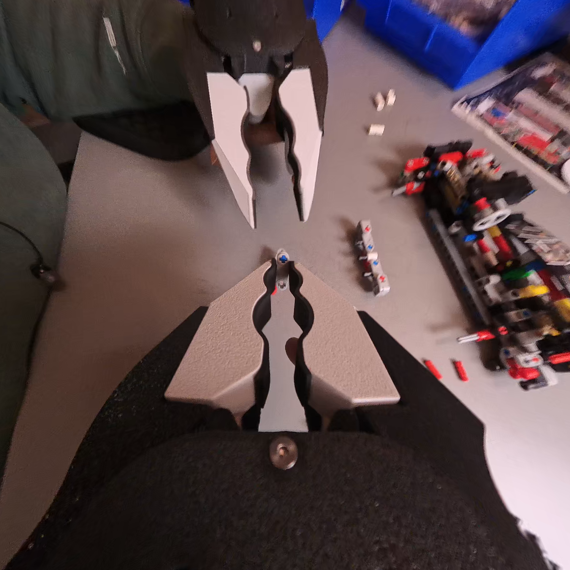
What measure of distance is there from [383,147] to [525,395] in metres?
0.273

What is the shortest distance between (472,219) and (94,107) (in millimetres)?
407

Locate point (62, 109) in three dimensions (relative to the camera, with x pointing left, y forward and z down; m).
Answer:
(0.250, 0.268, -0.197)

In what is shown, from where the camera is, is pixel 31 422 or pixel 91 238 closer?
pixel 31 422

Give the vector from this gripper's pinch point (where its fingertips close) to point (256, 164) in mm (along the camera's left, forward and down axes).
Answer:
(32, 117, -122)

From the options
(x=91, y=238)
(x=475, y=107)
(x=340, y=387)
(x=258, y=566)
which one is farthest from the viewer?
(x=475, y=107)

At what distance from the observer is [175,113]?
27.2cm

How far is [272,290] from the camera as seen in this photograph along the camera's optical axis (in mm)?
128

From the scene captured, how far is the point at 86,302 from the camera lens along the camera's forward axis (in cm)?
21.2

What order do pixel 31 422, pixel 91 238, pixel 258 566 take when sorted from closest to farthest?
pixel 258 566
pixel 31 422
pixel 91 238

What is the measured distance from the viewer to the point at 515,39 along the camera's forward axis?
28.5 centimetres

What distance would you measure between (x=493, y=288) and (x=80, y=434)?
34.3cm

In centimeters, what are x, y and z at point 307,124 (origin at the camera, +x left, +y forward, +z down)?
(-1.6, 17.2, -11.6)

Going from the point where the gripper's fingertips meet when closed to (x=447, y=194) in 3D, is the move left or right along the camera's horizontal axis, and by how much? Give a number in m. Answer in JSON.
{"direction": "right", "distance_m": 0.159}

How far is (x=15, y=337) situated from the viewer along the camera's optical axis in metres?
0.184

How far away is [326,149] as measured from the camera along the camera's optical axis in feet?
0.911

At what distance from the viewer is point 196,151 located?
270 mm

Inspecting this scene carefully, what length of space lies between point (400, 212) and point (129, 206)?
28.1 centimetres

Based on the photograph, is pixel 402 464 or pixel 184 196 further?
pixel 184 196

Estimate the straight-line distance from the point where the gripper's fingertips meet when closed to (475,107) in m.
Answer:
0.354

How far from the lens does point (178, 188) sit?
0.843 feet

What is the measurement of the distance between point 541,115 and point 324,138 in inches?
10.90

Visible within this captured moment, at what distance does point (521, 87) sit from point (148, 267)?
0.516 meters

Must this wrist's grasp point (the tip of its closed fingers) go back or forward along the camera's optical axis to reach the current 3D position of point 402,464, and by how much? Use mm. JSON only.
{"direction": "back", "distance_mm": 105}

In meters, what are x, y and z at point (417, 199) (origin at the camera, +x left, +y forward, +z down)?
(-0.141, 0.254, -0.091)

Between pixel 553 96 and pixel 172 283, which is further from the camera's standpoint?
pixel 553 96

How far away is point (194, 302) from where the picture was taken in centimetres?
21.3
